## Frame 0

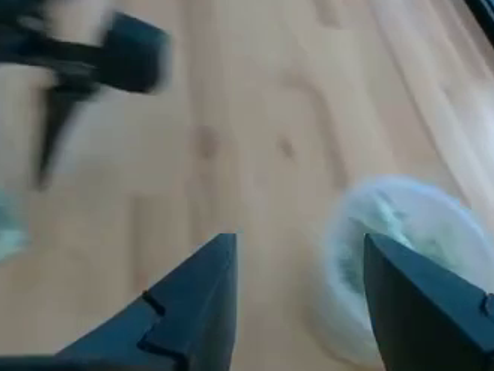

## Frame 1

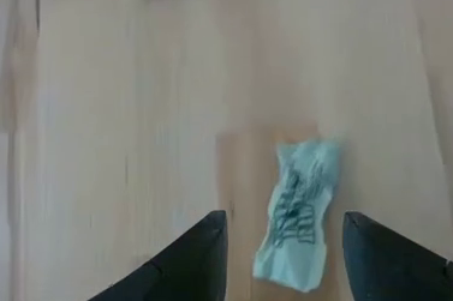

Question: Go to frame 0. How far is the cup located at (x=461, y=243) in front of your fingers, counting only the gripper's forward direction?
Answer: 0.162 m.

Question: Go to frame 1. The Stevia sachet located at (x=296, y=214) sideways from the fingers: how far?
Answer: 0.007 m right.

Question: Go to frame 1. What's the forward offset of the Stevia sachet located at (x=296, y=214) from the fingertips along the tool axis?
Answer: 0.033 m.

